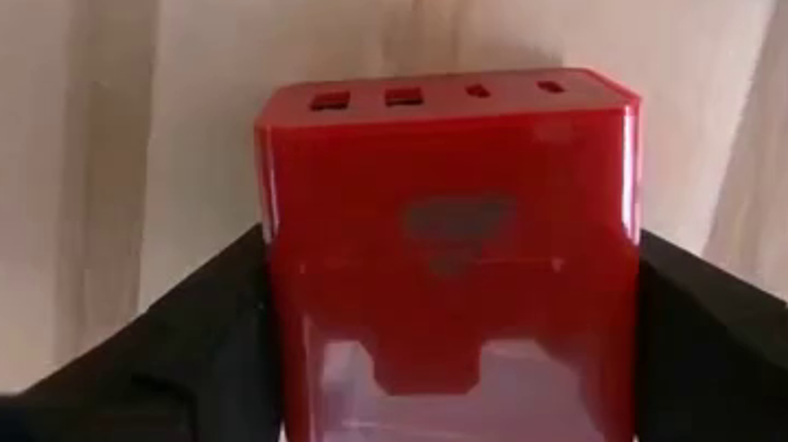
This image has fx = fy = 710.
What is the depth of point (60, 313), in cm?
10.2
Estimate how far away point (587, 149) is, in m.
0.078
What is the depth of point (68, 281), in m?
0.101
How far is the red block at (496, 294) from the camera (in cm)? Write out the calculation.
Physical size ≈ 4.1 cm
Edge pixels: (274, 294), (635, 294)
Size in pixels = 635 − 274 = 361 px
Distance from the camera = focal length × physical size ÷ size in pixels = 710 × 4.1 ÷ 361 = 8.1 cm
